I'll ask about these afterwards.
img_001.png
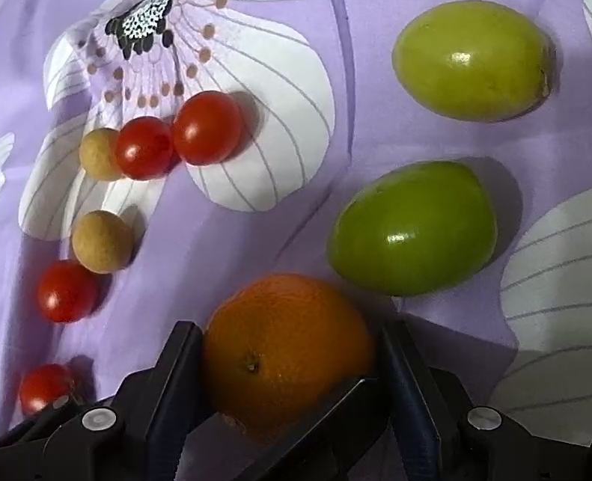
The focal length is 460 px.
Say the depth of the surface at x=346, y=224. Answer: 11.8 cm
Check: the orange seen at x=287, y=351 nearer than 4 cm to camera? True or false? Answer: false
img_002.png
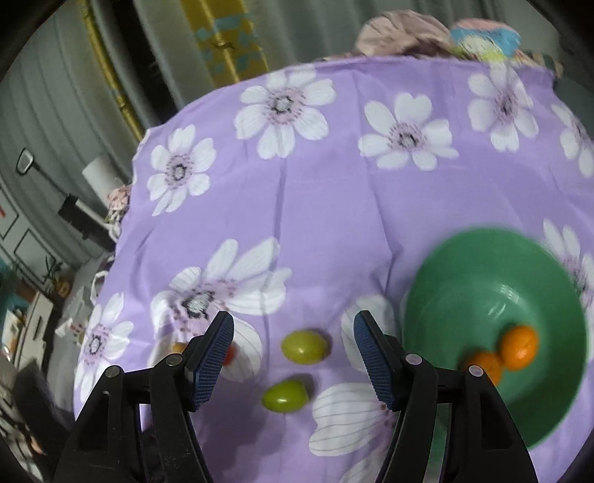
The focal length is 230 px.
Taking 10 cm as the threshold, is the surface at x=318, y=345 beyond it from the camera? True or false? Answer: true
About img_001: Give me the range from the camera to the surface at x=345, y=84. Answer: 15.5 cm
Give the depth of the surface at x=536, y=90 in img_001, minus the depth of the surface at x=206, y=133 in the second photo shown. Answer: -38.7 cm
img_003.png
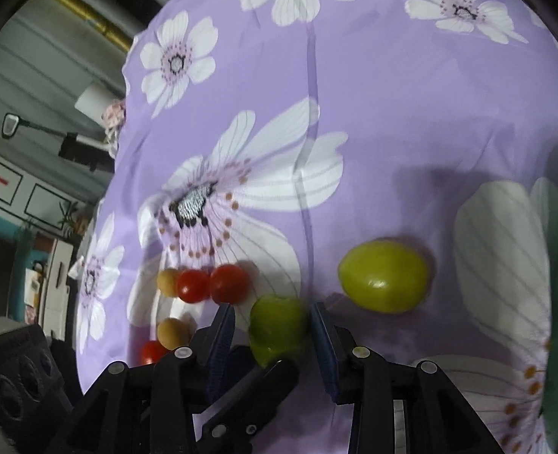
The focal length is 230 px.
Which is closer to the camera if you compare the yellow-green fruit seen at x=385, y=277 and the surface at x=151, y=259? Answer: the yellow-green fruit seen at x=385, y=277
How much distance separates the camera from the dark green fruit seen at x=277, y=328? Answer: 10.2 cm
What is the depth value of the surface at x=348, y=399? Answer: 5.8 cm
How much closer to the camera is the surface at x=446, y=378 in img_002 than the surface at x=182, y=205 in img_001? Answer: 11.9 cm
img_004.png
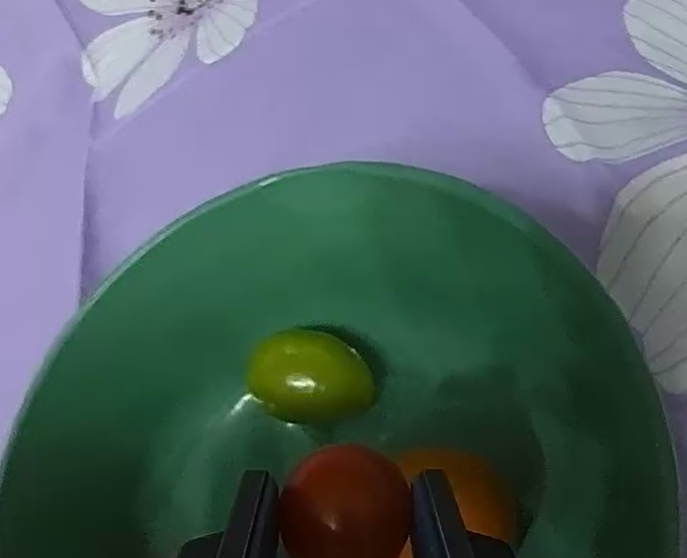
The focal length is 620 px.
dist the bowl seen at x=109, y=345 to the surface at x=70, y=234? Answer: 18.2 cm
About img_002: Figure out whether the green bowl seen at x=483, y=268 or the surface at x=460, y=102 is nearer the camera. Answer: the green bowl seen at x=483, y=268
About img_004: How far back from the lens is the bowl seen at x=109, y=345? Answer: 20.6 cm
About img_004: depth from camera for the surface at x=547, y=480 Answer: 16.6 cm
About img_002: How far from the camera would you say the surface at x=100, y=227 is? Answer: 100.5 cm
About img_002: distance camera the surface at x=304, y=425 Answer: 17.2 cm
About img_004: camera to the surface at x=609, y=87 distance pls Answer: 25.0 cm
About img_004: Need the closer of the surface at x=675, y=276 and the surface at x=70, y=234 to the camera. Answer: the surface at x=675, y=276
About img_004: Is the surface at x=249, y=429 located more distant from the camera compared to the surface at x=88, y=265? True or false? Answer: false
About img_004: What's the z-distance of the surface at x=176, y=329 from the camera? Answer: 21.5 cm
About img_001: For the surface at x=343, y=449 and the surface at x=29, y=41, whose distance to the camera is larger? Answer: the surface at x=29, y=41
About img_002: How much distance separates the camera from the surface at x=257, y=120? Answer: 46.4 cm
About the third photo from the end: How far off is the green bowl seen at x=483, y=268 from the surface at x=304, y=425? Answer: 24.1 cm
